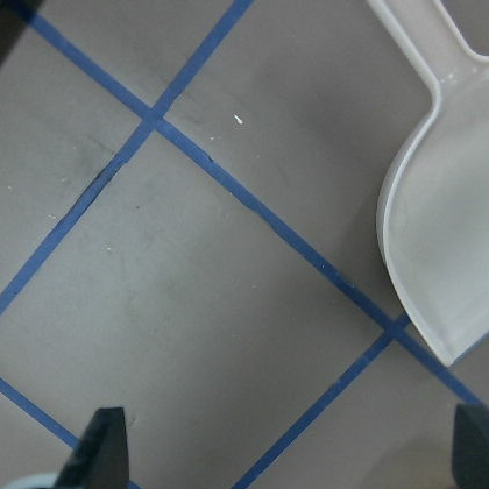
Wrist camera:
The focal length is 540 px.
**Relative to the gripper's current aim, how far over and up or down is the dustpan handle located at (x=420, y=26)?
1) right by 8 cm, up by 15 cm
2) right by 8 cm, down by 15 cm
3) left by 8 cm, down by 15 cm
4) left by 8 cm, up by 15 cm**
1) right by 8 cm, up by 15 cm

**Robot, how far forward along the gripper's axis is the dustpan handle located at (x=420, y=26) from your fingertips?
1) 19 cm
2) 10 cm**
1) 19 cm

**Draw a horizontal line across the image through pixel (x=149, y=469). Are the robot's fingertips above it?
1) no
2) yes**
2) yes

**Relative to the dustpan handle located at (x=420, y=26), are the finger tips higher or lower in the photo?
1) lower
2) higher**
1) lower

